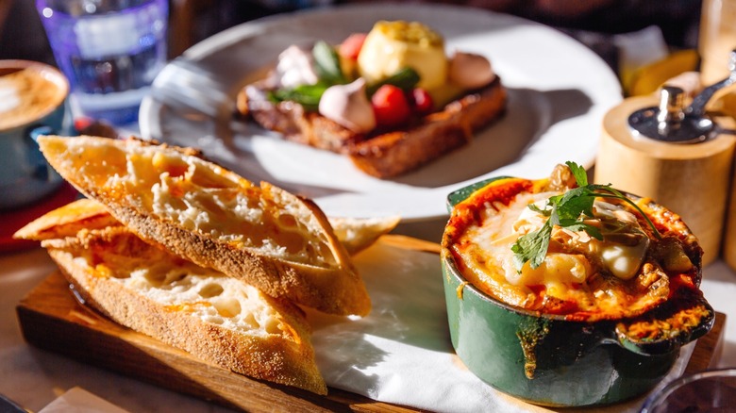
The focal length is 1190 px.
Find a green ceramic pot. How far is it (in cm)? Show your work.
Pixel: (553, 345)
Opposite edges: (447, 313), (662, 377)
Size in the image = sqrt((662 - 447)^2 + (377 - 313)^2) = 224 px
Actual size ≈ 8.6 cm
Distance = focal length * actual size / size in the image = 1190 * 8.6 / 224 = 45.7 cm
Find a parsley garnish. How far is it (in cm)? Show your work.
Pixel: (566, 216)
Opposite edges: (513, 254), (611, 188)
Size in the image = sqrt((611 - 513)^2 + (254 - 188)^2) = 118 px
Actual size ≈ 4.6 cm
Distance = focal length * actual size / size in the image = 1190 * 4.6 / 118 = 46.4 cm
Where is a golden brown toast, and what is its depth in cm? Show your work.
Pixel: (381, 140)
Opposite edges: (240, 110), (494, 120)
Size in the image = sqrt((494 - 240)^2 + (120 - 110)^2) = 254 px
Actual size ≈ 16.2 cm
Distance = focal length * actual size / size in the image = 1190 * 16.2 / 254 = 75.9 cm
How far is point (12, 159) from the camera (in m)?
0.621
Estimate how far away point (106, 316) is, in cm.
53.5
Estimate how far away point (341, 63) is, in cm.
78.1
